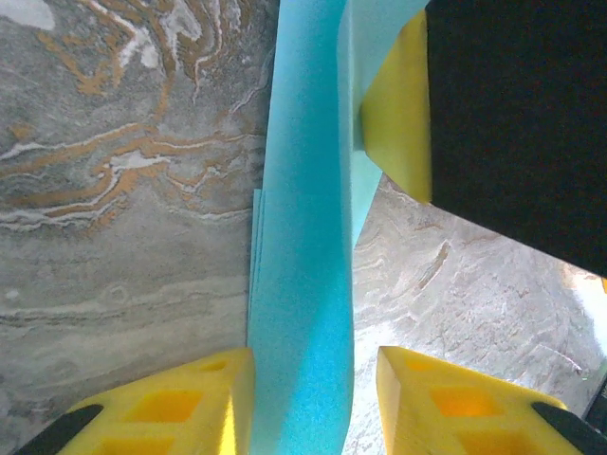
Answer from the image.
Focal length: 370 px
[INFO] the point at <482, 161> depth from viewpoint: 0.064 m
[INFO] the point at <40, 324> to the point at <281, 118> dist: 0.068 m
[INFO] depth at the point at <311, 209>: 0.099 m
